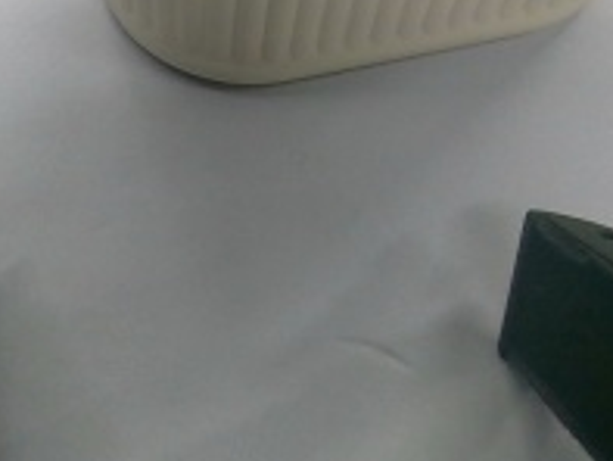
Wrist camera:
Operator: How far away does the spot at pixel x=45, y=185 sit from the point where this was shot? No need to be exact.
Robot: 4 inches.
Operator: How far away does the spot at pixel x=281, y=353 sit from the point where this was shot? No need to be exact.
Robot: 4 inches.
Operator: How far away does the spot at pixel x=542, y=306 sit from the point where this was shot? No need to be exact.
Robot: 4 inches.
